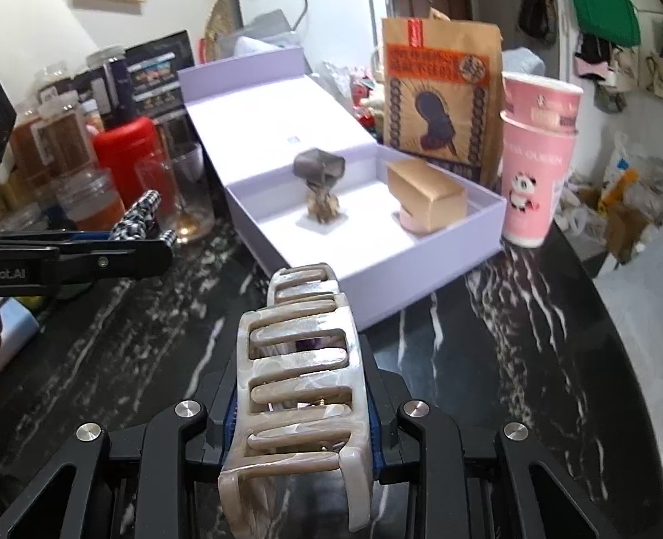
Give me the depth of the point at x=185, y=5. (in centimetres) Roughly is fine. Approximately 72cm.
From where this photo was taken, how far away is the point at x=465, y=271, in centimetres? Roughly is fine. Approximately 31cm.
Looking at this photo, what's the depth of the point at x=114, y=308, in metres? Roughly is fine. Approximately 0.31m.
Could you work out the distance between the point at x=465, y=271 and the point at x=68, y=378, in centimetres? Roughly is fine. Approximately 40cm.
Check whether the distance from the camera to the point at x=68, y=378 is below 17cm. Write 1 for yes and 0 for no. 0
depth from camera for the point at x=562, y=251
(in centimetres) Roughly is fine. Approximately 32cm.
